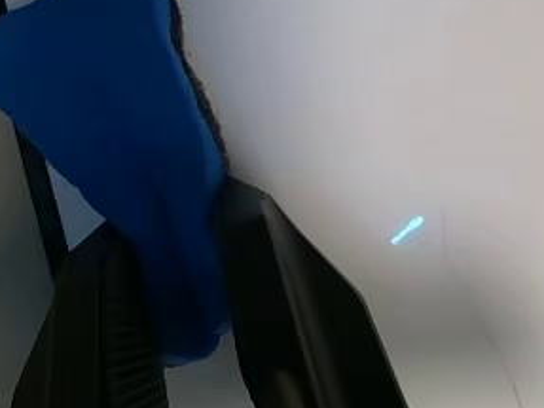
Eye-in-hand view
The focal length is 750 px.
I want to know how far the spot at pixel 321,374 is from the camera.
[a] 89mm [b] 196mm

a

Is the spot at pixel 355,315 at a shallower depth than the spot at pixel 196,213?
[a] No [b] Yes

b

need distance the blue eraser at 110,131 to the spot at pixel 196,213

22mm

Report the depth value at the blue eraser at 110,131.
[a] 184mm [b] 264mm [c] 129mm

c

